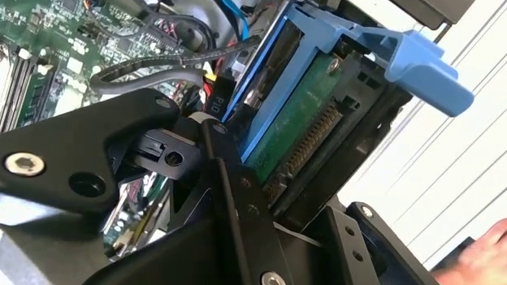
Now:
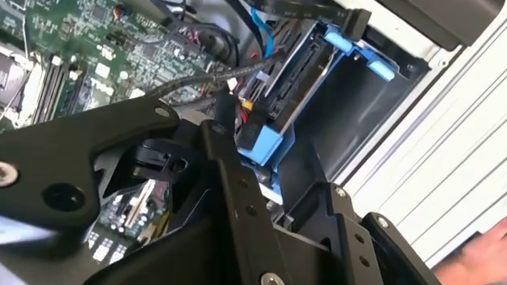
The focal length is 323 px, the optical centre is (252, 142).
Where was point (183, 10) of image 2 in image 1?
[158, 1]
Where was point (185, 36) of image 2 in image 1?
[161, 28]
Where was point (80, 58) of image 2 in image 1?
[50, 52]
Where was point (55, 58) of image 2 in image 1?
[22, 51]
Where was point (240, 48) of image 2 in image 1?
[219, 42]
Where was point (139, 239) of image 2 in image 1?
[115, 246]
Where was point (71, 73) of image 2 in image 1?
[40, 67]
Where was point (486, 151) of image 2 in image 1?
[477, 151]
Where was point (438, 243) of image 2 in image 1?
[430, 249]
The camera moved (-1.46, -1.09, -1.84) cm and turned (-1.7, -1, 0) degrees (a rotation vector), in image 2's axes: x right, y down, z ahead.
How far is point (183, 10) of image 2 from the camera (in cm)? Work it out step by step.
Same point in image 1: (158, 1)
Lens distortion: small
With the camera's turn undone = (158, 1) rotated by (1.7, 1, 0) degrees = (163, -10)
Parallax in x = 163 - 183 = -20 px
Pixels from centre = 163 - 252 = -89 px
Depth = (focal length * move right - pixels from centre * move ahead) / parallax = (323 * (-1.46) - (-89) * (-1.84)) / (-20) = (-471.58 - 163.76) / (-20) = -635.34 / (-20) = 31.8 cm
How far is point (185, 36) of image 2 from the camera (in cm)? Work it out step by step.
Same point in image 1: (161, 28)
Lens distortion: small
With the camera's turn undone = (161, 28) rotated by (1.7, 1, 0) degrees = (166, 18)
Parallax in x = 166 - 185 = -19 px
Pixels from centre = 166 - 252 = -86 px
Depth = (focal length * move right - pixels from centre * move ahead) / parallax = (323 * (-1.46) - (-86) * (-1.84)) / (-19) = (-471.58 - 158.24) / (-19) = -629.82 / (-19) = 33.1 cm
